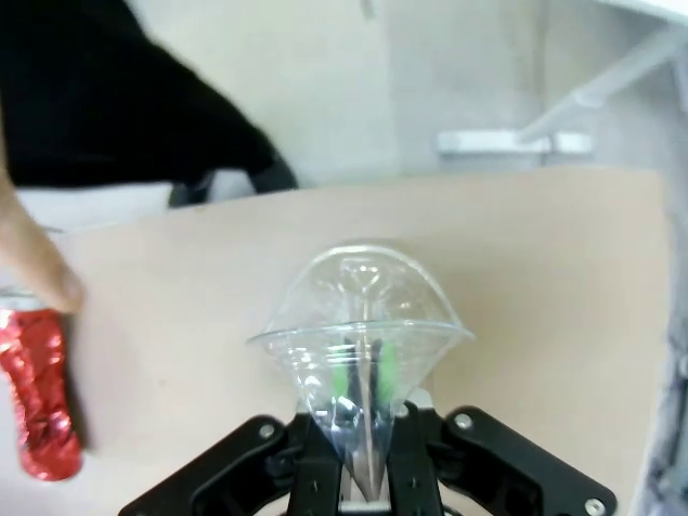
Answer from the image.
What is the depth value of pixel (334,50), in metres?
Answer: approx. 1.06 metres
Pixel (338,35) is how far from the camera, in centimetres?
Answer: approx. 106 centimetres
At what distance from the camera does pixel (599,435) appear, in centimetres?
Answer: approx. 19 centimetres
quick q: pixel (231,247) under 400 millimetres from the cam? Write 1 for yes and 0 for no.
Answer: 1
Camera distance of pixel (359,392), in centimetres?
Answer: approx. 11 centimetres
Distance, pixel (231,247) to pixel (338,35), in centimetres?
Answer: approx. 108 centimetres
